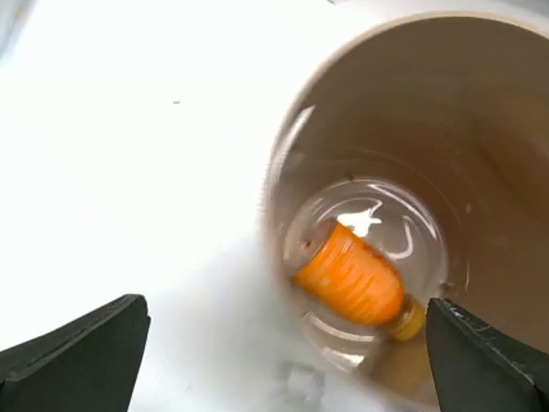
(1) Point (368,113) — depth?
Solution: Around 332 millimetres.
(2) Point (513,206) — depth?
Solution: Around 329 millimetres.
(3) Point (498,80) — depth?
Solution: Around 280 millimetres.
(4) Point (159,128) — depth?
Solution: Around 484 millimetres.
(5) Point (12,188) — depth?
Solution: Around 472 millimetres.
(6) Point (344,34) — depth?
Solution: Around 507 millimetres.
